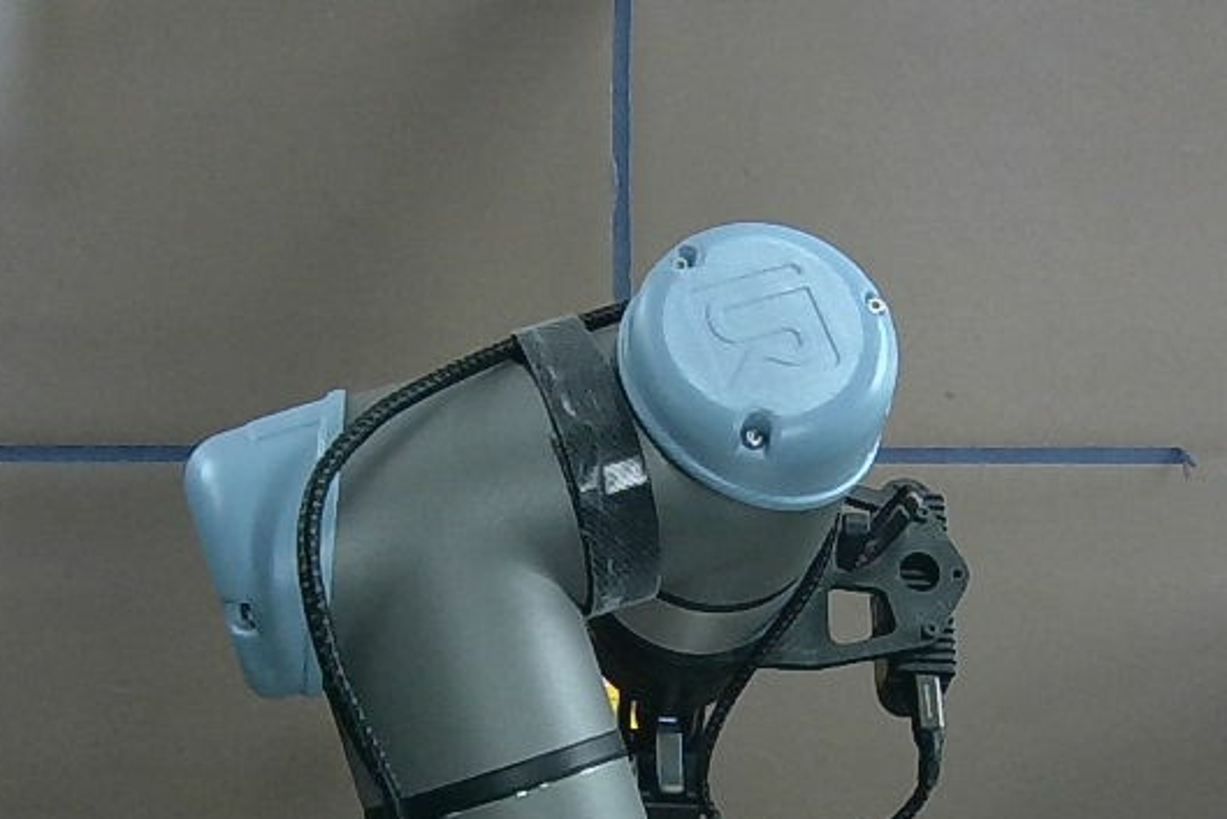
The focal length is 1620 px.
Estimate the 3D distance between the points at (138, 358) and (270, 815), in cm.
28.5
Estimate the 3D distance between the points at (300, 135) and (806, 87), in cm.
30.7
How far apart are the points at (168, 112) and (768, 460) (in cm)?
69.9
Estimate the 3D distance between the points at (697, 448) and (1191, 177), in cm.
66.8
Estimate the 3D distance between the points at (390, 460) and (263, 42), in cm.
67.6
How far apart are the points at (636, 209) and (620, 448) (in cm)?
55.9
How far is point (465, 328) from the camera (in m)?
0.93
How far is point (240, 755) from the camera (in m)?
0.83
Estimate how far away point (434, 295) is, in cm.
93.5
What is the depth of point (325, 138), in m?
0.98
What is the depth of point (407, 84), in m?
0.99
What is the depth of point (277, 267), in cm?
93.9
